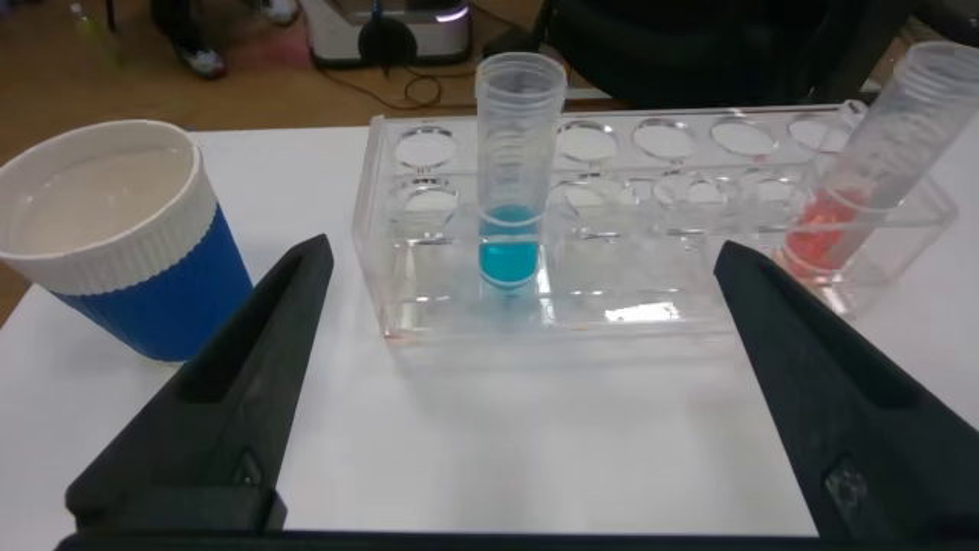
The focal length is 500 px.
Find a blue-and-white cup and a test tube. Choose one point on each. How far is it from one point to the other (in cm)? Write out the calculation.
Blue-and-white cup: at (117, 238), depth ~ 15.8 cm
Test tube: at (522, 81), depth ~ 16.7 cm
Difference across the image ~ 14.2 cm
Depth difference = 16.7 - 15.8 = 0.9 cm
Distance = sqrt(difference across the image**2 + depth difference**2) = sqrt(14.2**2 + 0.9**2) = 14.2 cm
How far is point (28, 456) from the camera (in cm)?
20.6
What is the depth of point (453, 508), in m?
0.19
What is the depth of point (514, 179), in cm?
18.2
